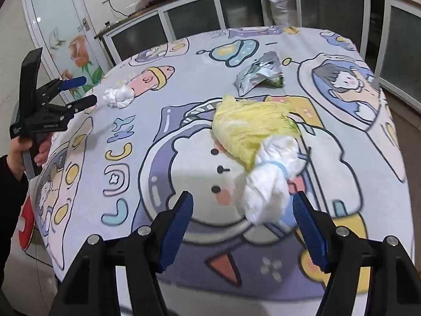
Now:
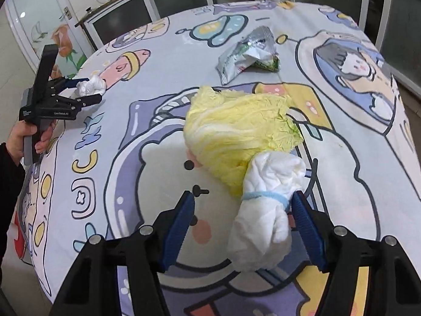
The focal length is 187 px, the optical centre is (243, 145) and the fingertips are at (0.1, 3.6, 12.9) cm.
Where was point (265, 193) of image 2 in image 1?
[269, 162]
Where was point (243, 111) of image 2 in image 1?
[256, 113]
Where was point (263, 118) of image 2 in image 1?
[270, 118]
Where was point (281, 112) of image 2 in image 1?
[284, 114]
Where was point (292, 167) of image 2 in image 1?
[286, 143]
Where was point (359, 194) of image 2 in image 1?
[343, 171]
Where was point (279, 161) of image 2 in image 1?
[278, 140]
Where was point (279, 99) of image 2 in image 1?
[282, 105]
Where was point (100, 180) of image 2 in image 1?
[135, 165]
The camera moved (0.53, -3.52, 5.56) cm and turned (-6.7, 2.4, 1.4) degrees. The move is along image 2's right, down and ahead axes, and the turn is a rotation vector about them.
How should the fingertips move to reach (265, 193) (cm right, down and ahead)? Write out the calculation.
Match in image 1: (269, 162)
Lens distortion: small
With the camera's turn undone = (269, 162) rotated by (6.7, -2.4, -1.4) degrees = (261, 140)
Parallax in y = 140 - 193 = -53 px
Pixels from centre = 140 - 145 = -5 px
Depth = (focal length * move down - pixels from centre * move ahead) / parallax = (187 * (-3.52) - (-5) * 5.56) / (-53) = (-658.24 - (-27.8)) / (-53) = -630.44 / (-53) = 11.9 cm
Right of the camera = (x - centre x) * depth / focal length = (265 - 243) * 11.9 / 187 = 1.4 cm
Down from the camera = (y - centre y) * depth / focal length = (193 - 145) * 11.9 / 187 = 3.1 cm
From the fingertips = (right, down, depth) - fingertips = (1.4, 3.1, 11.9) - (0.1, 3.6, 12.9) = (1.3, -0.5, -1.0) cm
Between the fingers? yes
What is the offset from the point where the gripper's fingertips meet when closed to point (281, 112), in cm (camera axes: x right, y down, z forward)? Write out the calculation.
Match in image 1: (284, 114)
Lens distortion: small
With the camera's turn undone = (284, 114) rotated by (6.7, -2.4, -1.4) degrees = (276, 90)
Parallax in y = 90 - 112 = -22 px
Pixels from centre = 90 - 145 = -55 px
Depth = (focal length * move down - pixels from centre * move ahead) / parallax = (187 * (-3.52) - (-55) * 5.56) / (-22) = (-658.24 - (-305.8)) / (-22) = -352.44 / (-22) = 16.0 cm
Right of the camera ≈ 3.4 cm
Down from the camera ≈ -2.9 cm
From the fingertips = (right, down, depth) - fingertips = (3.4, -2.9, 16.0) - (0.1, 3.6, 12.9) = (3.3, -6.5, 3.1) cm
Between the fingers? no
